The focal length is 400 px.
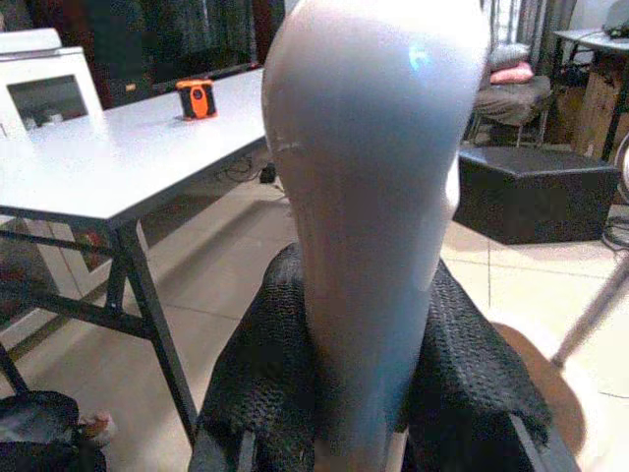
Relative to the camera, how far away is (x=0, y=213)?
1.650ft

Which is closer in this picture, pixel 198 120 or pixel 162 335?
pixel 162 335

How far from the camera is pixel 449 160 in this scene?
5.8cm

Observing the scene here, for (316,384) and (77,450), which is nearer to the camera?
(316,384)

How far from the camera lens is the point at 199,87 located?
0.875 metres

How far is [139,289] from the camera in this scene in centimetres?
53.7

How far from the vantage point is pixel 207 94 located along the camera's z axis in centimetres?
88.2

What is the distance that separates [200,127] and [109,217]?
416 mm

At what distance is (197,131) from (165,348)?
415 mm

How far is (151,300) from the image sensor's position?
55.6 cm

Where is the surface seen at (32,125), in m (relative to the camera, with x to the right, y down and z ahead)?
(-0.828, -0.322, 1.156)

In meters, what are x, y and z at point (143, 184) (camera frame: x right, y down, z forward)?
(-0.229, -0.068, 0.524)

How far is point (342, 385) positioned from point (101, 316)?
26.66 inches

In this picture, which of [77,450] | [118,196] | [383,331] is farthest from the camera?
[77,450]

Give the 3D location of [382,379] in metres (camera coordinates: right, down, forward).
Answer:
(0.010, 0.021, 0.060)

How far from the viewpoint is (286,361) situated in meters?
0.060

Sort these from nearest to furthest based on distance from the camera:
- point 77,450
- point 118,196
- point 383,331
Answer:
point 383,331, point 118,196, point 77,450

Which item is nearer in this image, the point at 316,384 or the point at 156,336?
the point at 316,384

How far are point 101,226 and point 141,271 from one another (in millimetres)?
100

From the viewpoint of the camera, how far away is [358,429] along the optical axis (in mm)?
66

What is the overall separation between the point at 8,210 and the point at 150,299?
7.95 inches

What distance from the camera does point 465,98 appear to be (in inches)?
2.25

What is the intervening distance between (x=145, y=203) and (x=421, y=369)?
1.583 feet
